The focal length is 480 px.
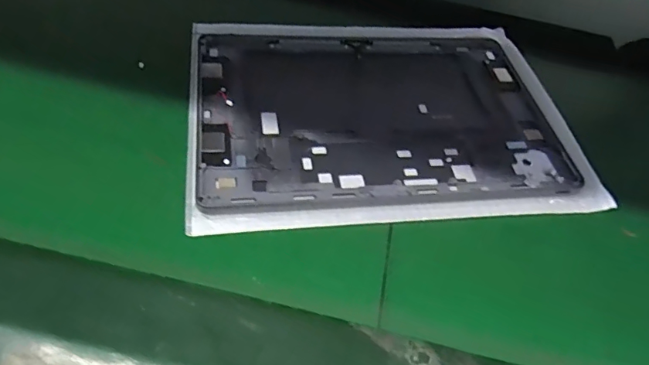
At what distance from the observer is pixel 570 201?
1.052ft

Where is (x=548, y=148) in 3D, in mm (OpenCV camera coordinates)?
(163, -24, 350)

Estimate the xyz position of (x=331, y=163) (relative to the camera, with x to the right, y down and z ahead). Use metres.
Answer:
(0.004, -0.012, 0.316)

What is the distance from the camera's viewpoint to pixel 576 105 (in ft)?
2.535

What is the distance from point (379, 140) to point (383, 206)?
58 mm

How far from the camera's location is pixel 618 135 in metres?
0.743

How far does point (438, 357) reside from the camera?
235 mm

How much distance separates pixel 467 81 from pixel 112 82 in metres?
0.503

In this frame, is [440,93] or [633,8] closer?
[440,93]

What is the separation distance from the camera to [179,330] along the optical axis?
0.753ft

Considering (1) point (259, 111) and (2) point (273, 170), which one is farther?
(1) point (259, 111)

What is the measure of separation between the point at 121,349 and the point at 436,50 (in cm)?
32.3

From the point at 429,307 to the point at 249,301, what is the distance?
0.100 metres

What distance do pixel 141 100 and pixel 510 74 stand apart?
538 millimetres

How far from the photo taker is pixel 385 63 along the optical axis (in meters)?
0.388

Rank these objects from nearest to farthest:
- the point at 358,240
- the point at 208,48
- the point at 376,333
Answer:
the point at 376,333 < the point at 358,240 < the point at 208,48

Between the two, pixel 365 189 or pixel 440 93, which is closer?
pixel 365 189

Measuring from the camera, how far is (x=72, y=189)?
2.280 ft

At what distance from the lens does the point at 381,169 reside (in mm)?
318

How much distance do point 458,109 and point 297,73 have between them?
0.126 metres

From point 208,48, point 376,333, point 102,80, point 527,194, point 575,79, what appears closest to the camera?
point 376,333

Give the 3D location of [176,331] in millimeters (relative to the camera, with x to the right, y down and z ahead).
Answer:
(-71, 71, 229)

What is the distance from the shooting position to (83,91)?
637 millimetres
